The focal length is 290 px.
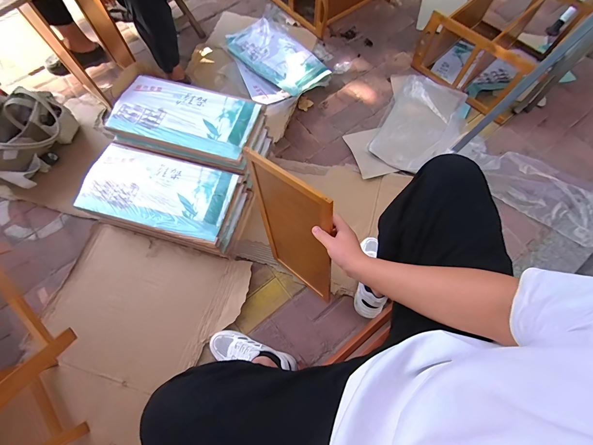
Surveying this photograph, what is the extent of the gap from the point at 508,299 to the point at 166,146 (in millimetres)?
1046

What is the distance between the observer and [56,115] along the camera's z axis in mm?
1074

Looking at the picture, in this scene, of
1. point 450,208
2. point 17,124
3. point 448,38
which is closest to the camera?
point 450,208

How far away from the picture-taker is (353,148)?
3.913 ft

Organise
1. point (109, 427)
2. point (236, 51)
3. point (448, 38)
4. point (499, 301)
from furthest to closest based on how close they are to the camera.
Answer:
point (236, 51) → point (448, 38) → point (109, 427) → point (499, 301)

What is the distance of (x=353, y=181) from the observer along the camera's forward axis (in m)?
1.17

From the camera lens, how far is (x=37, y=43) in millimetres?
1395

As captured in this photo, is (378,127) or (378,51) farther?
(378,51)

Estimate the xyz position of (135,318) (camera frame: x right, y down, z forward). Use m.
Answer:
(-0.541, 0.324, 0.974)

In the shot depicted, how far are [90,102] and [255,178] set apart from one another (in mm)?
1134

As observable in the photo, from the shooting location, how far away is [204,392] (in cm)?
46.7

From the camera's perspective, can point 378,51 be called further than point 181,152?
Yes

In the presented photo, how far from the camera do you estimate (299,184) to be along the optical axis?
565 millimetres

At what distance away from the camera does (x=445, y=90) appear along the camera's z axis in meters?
1.35

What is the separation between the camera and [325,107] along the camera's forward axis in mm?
1343

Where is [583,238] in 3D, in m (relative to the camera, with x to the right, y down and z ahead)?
(1.076, 0.061, 1.084)

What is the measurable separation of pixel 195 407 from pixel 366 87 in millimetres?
1415

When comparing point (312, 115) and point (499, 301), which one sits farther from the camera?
point (312, 115)

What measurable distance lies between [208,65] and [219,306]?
115.8 cm

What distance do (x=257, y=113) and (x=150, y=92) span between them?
1.332ft

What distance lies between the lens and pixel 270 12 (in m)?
1.57

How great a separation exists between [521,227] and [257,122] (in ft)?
3.50

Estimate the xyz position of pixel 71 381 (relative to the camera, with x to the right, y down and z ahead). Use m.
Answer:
(-0.698, 0.492, 0.896)
